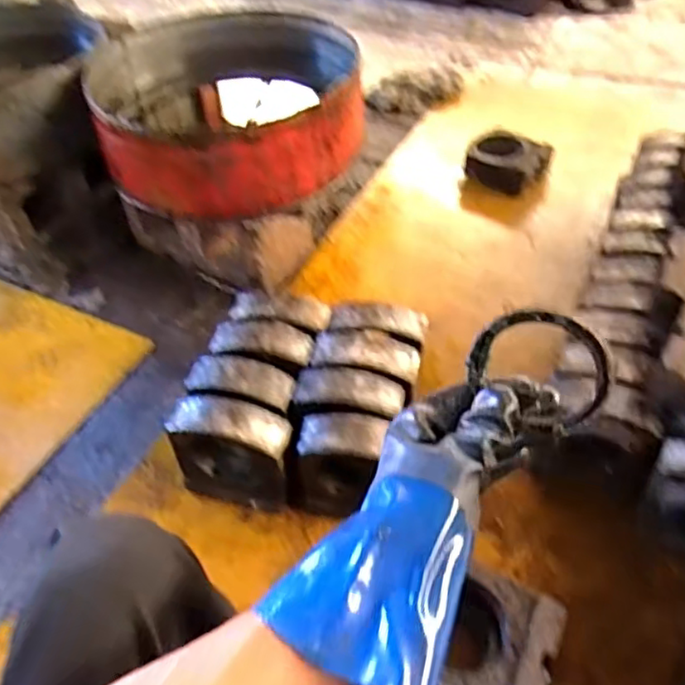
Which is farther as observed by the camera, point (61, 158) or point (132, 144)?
point (61, 158)

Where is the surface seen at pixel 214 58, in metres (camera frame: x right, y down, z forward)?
(-0.321, -0.714, 1.555)

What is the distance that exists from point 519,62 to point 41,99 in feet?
5.167

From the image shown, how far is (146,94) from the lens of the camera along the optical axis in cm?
148.7

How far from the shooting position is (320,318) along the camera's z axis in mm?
1065

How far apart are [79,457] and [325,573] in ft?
2.807

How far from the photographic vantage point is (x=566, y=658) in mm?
867

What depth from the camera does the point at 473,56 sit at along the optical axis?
7.207 feet

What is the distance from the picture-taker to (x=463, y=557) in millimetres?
392

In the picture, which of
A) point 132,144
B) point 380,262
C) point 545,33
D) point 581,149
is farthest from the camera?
point 545,33

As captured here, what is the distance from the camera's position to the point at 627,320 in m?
1.016

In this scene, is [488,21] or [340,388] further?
[488,21]

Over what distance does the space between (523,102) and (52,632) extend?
202.3 cm

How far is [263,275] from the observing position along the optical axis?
129.8 centimetres

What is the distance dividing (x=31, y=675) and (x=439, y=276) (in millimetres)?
1106

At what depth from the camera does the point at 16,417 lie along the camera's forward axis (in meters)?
1.129

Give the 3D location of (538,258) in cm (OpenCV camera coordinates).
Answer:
(42.8, -18.5, 138.3)

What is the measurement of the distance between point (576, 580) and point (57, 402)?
931 mm

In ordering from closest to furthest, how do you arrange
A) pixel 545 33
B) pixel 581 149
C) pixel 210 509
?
pixel 210 509 → pixel 581 149 → pixel 545 33

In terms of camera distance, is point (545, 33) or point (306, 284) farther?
point (545, 33)

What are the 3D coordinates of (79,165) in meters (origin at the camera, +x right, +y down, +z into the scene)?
(-0.626, -0.422, 1.472)

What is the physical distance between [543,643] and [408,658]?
544 millimetres

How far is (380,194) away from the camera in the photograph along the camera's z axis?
159.5 centimetres
